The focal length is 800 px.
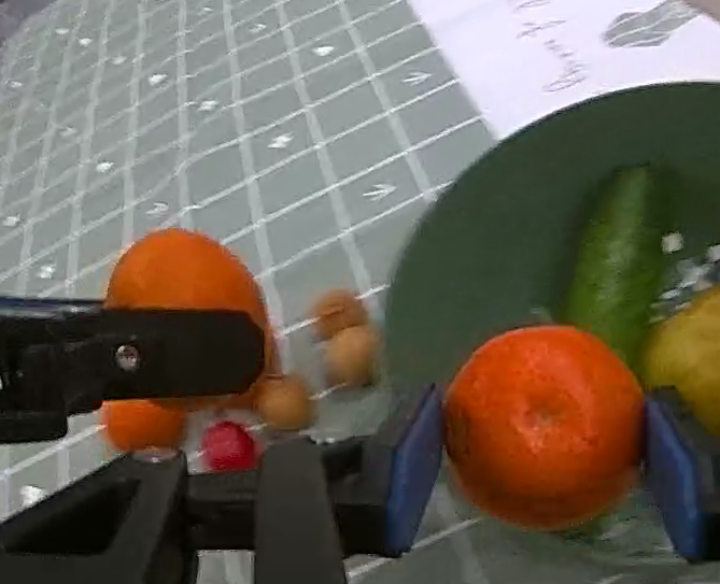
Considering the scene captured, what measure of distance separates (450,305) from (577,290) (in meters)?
0.05

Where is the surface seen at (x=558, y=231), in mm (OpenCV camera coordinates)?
(83, -25, 333)

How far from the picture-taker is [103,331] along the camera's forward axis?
0.402 ft

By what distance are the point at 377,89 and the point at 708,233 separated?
0.885 ft

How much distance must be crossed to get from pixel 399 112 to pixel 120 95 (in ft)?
1.04

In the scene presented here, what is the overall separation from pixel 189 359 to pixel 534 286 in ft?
0.73

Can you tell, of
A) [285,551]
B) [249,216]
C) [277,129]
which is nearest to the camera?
[285,551]

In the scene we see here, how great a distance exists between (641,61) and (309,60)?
0.26 meters

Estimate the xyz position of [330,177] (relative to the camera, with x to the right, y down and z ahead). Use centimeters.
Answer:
(-1.8, -6.8, 48.3)

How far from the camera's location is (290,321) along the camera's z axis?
420 millimetres

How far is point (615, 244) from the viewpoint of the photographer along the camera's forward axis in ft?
0.96

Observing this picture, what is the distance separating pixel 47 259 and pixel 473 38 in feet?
1.13

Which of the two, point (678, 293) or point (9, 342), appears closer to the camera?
point (9, 342)

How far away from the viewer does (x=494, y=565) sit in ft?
0.96

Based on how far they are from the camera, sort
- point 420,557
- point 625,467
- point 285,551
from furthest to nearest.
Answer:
point 420,557 > point 625,467 > point 285,551

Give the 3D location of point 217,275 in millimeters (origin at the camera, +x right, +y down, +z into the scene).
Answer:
(-33, -3, 183)

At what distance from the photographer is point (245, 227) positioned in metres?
0.49

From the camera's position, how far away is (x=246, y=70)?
620 millimetres

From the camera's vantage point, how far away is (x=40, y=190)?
64.1 centimetres

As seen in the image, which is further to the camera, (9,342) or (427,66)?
(427,66)

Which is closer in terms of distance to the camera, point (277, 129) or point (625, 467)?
point (625, 467)

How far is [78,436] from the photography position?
1.429ft

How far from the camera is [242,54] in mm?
642
